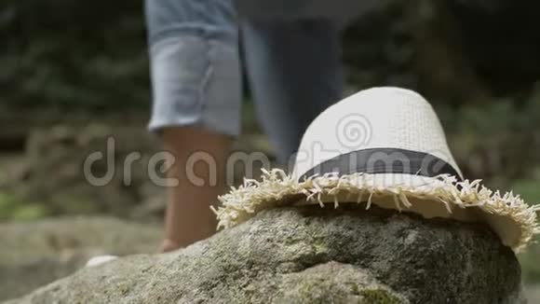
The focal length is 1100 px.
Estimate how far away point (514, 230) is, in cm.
108.8
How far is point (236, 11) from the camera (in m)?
1.502
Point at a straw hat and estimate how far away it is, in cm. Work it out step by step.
Pixel: (382, 169)
Endpoints: (220, 197), (538, 208)
Apparent span = √((538 − 220)² + (208 − 197)²) = 318 px
Physical span ≈ 32.0 cm
Distance = focal length × physical span / apparent span = 1100 × 32.0 / 318 = 110.7 cm
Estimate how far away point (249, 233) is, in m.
1.072
